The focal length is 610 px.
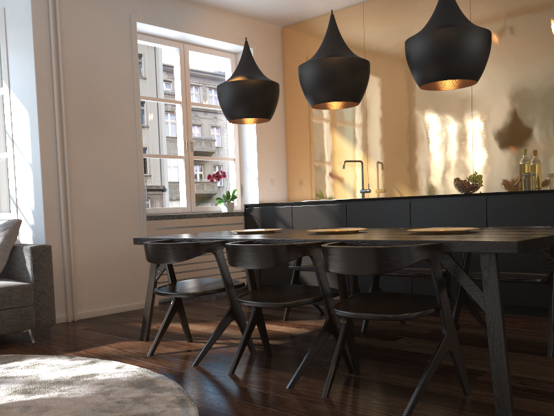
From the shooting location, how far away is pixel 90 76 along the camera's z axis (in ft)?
16.4

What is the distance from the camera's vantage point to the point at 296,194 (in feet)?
21.8

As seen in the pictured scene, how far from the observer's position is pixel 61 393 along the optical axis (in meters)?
2.76

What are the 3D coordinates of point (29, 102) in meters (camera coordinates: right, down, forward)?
(-1.92, -0.82, 4.72)

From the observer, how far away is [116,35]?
17.0 feet

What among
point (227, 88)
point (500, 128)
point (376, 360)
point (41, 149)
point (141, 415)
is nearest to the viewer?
point (141, 415)

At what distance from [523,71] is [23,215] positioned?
4.19 metres

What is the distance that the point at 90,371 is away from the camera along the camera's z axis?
3129mm

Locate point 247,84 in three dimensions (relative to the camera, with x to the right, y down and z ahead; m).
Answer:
(-0.18, -0.76, 3.82)

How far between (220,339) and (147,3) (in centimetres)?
317

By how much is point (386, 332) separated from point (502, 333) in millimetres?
1607

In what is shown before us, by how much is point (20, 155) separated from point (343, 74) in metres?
2.87

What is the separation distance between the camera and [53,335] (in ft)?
13.8

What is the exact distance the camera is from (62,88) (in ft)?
15.6

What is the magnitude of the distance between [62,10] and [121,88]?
751mm

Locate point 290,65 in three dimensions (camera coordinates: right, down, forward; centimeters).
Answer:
(15, -153, 666)

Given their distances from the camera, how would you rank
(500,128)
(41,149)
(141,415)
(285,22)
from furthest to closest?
(285,22) > (500,128) > (41,149) > (141,415)

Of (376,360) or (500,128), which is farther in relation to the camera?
(500,128)

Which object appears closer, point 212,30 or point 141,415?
point 141,415

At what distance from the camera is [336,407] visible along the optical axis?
2.48m

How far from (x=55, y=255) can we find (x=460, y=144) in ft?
11.5

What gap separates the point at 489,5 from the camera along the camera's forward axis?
204 inches

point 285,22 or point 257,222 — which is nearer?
point 257,222
